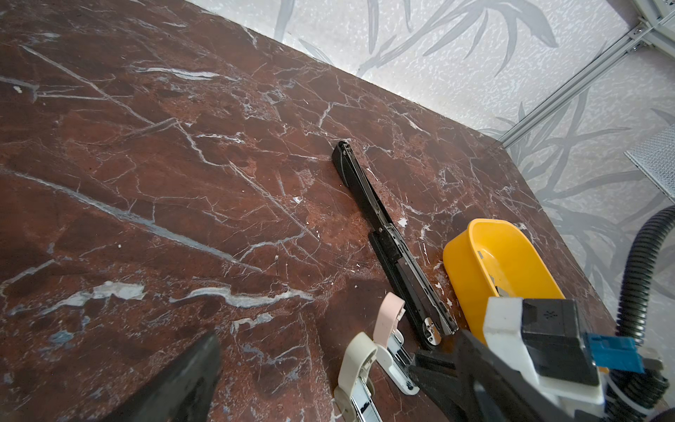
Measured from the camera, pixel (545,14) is 55.3cm away.
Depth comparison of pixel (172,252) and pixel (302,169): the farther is pixel (302,169).
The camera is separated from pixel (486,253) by 42.2cm.
